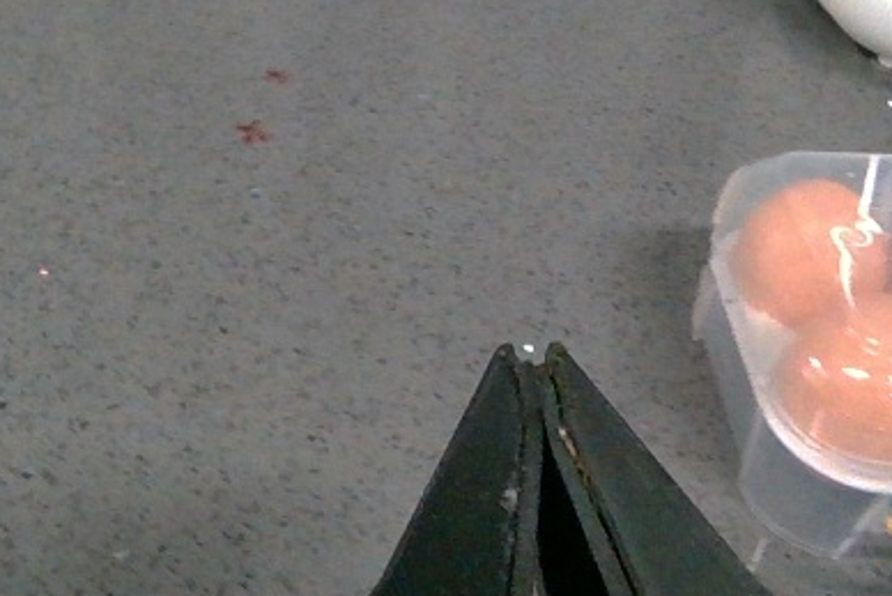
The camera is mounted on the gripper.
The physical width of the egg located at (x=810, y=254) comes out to 4.0 centimeters.
